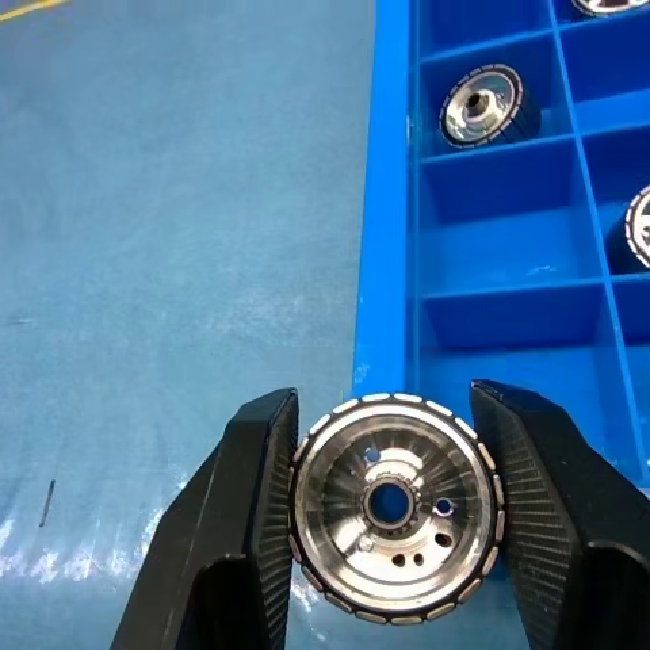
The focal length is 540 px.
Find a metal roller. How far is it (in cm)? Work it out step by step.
Location: (397, 515)
Edge pixels: (396, 394), (396, 623)
Apparent size = 623 - 394 = 229 px
Real size ≈ 3.7 cm
Depth = focal length · real size / apparent size = 540 · 3.7 / 229 = 8.7 cm
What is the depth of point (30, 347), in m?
0.26
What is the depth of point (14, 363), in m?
0.26
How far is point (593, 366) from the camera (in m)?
0.16
